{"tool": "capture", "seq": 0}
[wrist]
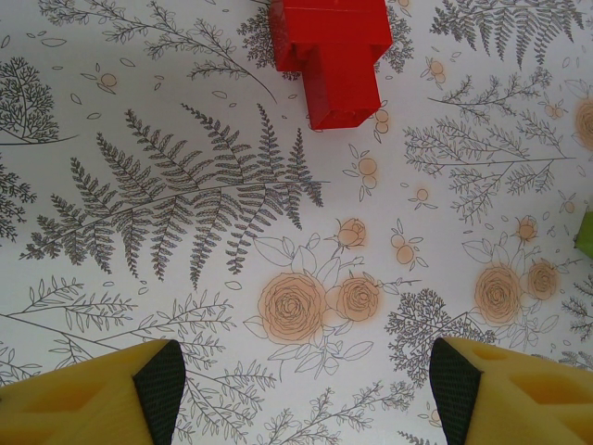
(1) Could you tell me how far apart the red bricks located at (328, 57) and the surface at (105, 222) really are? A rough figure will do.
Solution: 0.15 metres
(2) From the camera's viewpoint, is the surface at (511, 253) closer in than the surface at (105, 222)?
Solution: no
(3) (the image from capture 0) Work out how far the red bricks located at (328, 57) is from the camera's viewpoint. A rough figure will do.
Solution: 0.20 metres
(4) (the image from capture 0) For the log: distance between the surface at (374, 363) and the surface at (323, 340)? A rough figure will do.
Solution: 0.04 metres
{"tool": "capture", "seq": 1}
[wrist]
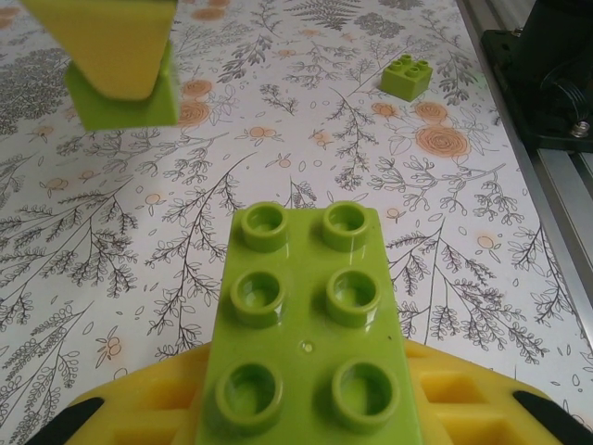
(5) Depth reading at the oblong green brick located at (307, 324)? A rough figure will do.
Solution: 0.06 metres
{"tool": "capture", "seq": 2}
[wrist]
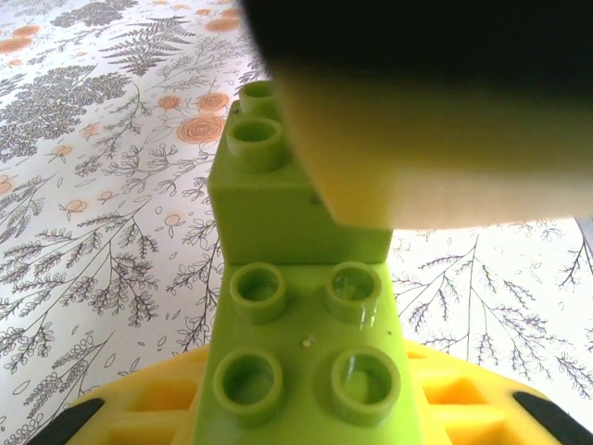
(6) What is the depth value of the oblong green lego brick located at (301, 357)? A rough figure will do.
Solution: 0.05 metres
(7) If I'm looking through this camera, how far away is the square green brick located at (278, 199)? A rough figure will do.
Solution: 0.06 metres
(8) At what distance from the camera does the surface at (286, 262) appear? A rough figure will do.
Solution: 0.07 metres
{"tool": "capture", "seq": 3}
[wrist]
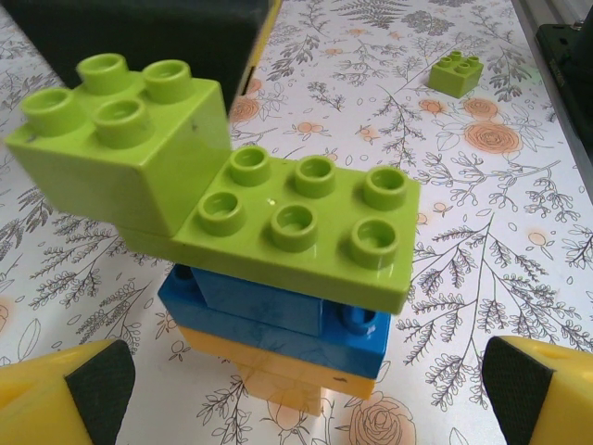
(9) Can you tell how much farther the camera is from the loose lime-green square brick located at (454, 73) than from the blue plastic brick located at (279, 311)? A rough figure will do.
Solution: 0.21 metres
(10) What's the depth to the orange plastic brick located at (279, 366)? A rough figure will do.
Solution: 0.11 metres
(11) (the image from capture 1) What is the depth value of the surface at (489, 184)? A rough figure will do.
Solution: 0.24 metres
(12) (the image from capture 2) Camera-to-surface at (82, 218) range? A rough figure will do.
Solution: 0.22 metres
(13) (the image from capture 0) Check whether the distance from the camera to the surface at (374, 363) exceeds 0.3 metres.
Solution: no
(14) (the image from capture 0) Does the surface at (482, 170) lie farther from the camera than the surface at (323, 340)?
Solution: yes
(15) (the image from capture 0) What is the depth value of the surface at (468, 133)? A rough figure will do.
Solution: 0.26 metres
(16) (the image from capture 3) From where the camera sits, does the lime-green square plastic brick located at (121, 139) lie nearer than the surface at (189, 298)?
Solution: yes
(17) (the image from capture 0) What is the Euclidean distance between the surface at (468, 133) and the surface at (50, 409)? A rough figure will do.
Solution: 0.27 metres
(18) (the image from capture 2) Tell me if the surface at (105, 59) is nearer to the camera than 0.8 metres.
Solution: yes
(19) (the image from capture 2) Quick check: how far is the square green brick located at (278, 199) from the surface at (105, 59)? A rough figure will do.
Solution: 0.41 metres
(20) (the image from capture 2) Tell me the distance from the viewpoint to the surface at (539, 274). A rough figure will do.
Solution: 0.19 metres
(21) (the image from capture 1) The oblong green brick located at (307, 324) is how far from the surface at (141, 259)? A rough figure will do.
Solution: 0.16 metres
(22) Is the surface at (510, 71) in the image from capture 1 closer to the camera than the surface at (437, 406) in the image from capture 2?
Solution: no
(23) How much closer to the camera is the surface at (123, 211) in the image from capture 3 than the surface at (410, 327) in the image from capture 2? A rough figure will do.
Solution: 0.10 metres
